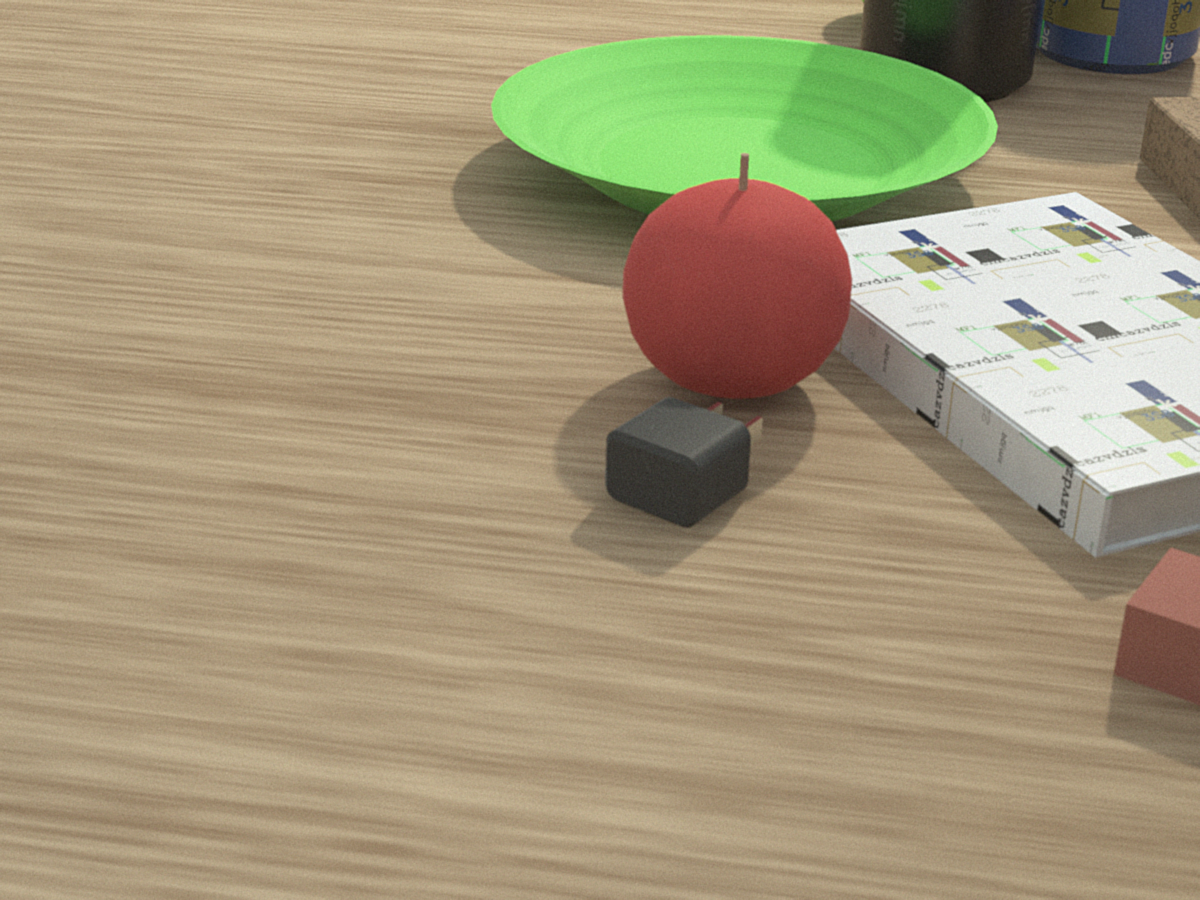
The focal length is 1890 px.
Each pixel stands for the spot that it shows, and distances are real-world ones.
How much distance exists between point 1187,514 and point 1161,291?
0.111 m

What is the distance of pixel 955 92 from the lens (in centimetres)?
71.4

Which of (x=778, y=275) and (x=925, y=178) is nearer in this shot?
(x=778, y=275)

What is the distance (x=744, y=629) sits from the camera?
0.439 m

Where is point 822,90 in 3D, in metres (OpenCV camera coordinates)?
(0.088, -0.142, 0.748)

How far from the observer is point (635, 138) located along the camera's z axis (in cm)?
72.0

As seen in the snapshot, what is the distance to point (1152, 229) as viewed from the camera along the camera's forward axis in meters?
0.661

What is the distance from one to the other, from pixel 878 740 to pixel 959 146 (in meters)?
0.329

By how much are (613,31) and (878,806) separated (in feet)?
1.785

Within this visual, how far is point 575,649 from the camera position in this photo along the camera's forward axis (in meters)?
0.430

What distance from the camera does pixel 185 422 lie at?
52.2cm

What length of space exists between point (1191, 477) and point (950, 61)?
1.089 ft

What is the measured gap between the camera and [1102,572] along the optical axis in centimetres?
46.3

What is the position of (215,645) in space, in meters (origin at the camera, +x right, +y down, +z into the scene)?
(-0.087, 0.044, 0.429)

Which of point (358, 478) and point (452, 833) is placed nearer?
point (452, 833)

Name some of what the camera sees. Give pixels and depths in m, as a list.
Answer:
- charger (679, 460): 0.468 m

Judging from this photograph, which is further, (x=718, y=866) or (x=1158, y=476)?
(x=1158, y=476)

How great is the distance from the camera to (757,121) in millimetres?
741
